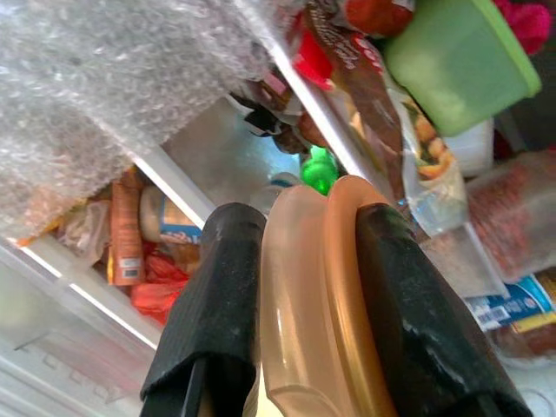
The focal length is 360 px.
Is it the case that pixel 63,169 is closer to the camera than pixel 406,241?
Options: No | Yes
No
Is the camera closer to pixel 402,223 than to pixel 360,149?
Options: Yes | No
Yes
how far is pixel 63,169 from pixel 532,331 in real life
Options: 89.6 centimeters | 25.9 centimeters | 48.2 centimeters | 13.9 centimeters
48.2 centimeters
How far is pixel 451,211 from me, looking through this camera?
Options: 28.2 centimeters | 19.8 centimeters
28.2 centimeters
